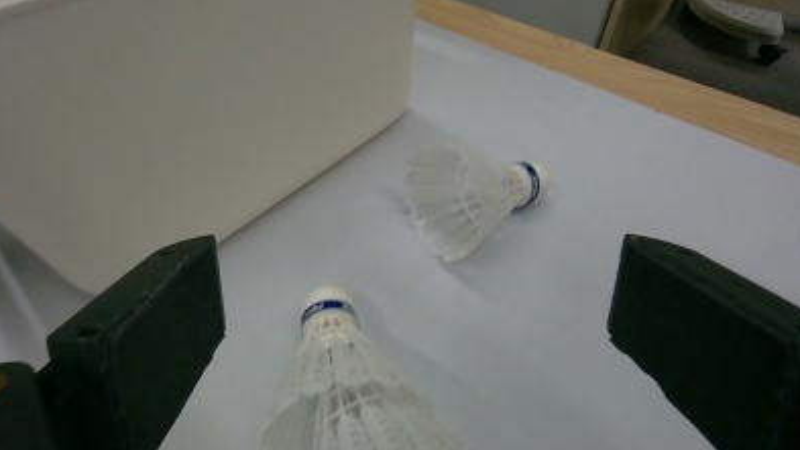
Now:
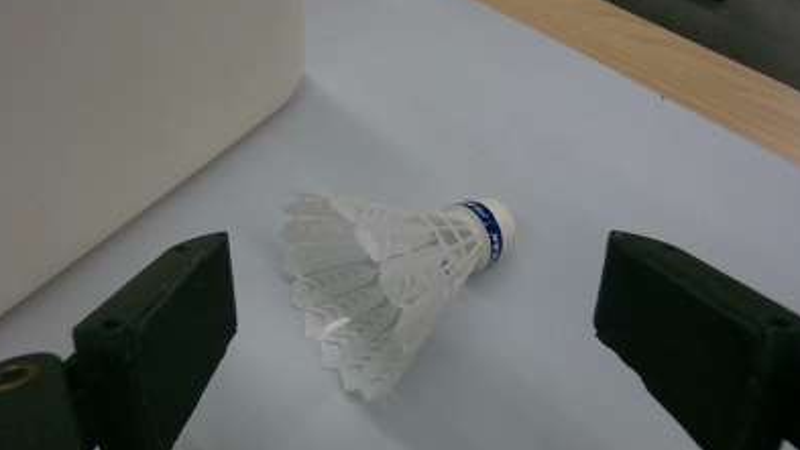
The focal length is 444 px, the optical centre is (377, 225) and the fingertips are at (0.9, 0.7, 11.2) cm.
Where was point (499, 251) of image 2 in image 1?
[537, 194]
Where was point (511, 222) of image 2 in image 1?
[547, 177]
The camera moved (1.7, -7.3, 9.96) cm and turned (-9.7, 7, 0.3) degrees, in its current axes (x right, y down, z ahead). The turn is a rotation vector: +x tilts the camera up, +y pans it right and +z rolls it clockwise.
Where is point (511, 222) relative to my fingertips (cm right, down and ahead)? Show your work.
Match in image 1: (547, 177)
Lens distortion: small
With the camera's turn undone = (547, 177) rotated by (9.7, -7, -0.3) degrees = (491, 101)
Parallax in y = 101 - 222 = -121 px
Pixels from centre = 101 - 225 = -124 px
Depth = (focal length * move down - pixels from centre * move ahead) / parallax = (444 * (-7.3) - (-124) * 9.96) / (-121) = (-3241.2 - (-1235.04)) / (-121) = -2006.16 / (-121) = 16.6 cm
Right of the camera = (x - centre x) * depth / focal length = (511 - 377) * 16.6 / 444 = 5.0 cm
Down from the camera = (y - centre y) * depth / focal length = (222 - 225) * 16.6 / 444 = -0.1 cm
From the fingertips = (right, down, depth) - fingertips = (5.0, -0.1, 16.6) - (0.9, 0.7, 11.2) = (4.1, -0.8, 5.4) cm
Between the fingers? no
